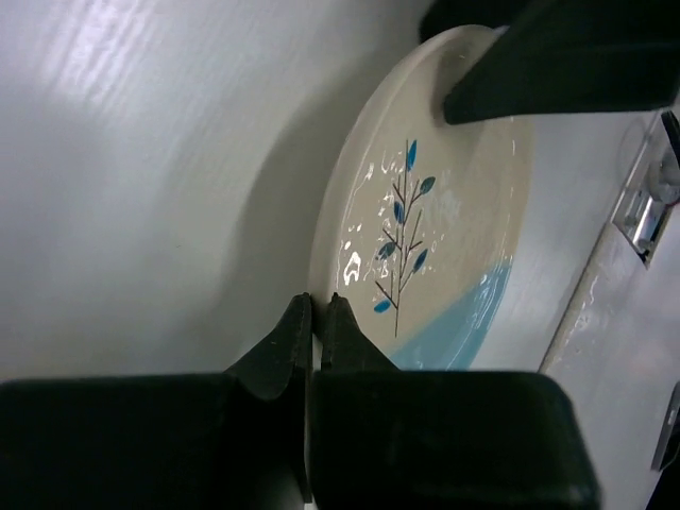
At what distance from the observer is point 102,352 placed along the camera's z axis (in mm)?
161

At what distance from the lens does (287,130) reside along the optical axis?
7.04 inches

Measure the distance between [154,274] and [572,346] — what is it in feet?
1.285

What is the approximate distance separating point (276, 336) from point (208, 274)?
8.7 centimetres

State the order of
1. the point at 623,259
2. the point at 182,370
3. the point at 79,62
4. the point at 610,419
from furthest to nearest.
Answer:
the point at 610,419 > the point at 623,259 > the point at 182,370 > the point at 79,62

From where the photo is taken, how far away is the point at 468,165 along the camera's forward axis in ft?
0.697

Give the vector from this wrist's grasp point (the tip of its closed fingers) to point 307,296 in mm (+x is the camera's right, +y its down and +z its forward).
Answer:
(-6, -4, -6)

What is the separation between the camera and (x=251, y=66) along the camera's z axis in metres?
0.164

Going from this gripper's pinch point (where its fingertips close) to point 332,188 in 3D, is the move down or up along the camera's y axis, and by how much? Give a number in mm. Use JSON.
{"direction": "up", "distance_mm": 42}

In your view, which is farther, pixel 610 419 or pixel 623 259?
pixel 610 419

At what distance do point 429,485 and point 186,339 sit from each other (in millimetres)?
170

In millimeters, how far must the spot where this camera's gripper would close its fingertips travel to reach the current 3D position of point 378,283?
41

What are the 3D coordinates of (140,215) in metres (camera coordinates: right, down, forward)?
(-0.077, -0.015, 0.158)

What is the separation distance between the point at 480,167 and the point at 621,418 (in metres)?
0.520

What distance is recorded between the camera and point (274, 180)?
182 millimetres

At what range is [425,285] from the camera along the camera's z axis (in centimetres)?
20.9

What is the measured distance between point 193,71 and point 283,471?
14.3 cm

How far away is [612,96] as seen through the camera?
15.9 cm

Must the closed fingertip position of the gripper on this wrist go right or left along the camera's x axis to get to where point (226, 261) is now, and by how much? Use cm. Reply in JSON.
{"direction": "left", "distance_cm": 4.5}

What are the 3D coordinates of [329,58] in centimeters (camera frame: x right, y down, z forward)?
(-0.6, -8.6, 18.2)

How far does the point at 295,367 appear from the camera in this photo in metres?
0.084

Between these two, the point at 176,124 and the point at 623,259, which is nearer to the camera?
the point at 176,124

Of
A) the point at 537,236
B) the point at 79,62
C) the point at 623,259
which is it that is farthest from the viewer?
the point at 623,259

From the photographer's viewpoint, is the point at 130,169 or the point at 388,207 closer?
the point at 130,169

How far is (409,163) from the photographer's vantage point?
0.588 feet

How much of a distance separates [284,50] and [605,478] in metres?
0.692

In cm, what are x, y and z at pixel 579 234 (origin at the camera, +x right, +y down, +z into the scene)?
(20.9, -1.9, 36.6)
